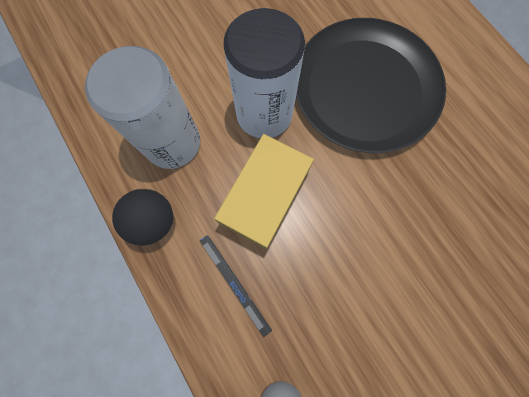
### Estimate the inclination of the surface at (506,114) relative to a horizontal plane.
approximately 0°

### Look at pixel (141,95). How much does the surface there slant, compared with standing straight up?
approximately 90°

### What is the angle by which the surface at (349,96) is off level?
approximately 0°

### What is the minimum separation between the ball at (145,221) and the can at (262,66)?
approximately 11.5 centimetres

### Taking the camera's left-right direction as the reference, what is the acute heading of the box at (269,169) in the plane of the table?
approximately 62°

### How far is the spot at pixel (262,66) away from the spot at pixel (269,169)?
approximately 9.9 centimetres

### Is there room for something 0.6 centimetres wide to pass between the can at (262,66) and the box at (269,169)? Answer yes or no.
yes

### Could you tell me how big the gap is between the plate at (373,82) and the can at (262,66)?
approximately 0.5 centimetres

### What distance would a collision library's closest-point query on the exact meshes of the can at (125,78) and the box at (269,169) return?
approximately 6.4 centimetres

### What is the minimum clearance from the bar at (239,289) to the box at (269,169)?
approximately 1.7 centimetres

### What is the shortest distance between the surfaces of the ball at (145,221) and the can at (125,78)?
approximately 3.2 centimetres

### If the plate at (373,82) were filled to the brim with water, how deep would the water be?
approximately 1.5 centimetres

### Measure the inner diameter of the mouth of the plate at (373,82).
approximately 17.3 centimetres

